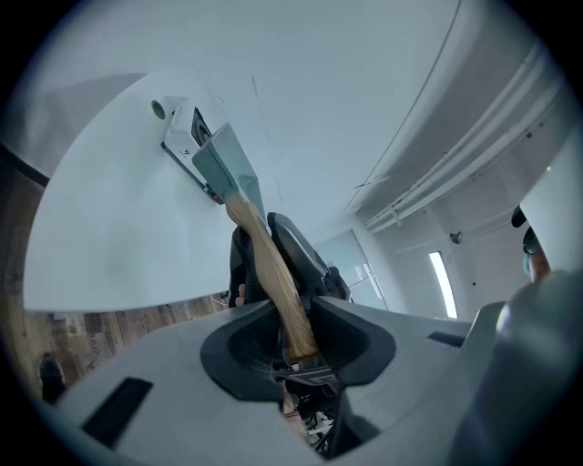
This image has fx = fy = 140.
Say the depth of point column 350, row 155. (Unit: inches)
Answer: 39.3
Where in the image can you see a handle?
Answer: column 274, row 274
